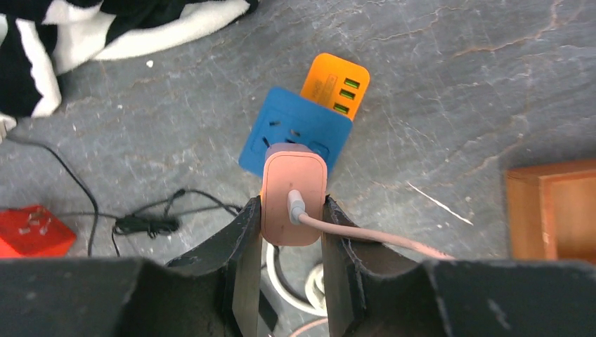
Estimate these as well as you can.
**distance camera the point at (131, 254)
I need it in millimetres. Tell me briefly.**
It's about 327 mm away.

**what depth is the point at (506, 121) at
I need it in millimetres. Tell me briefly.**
Looks like 260 mm.

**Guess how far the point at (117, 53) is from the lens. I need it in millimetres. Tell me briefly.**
Roughly 293 mm.

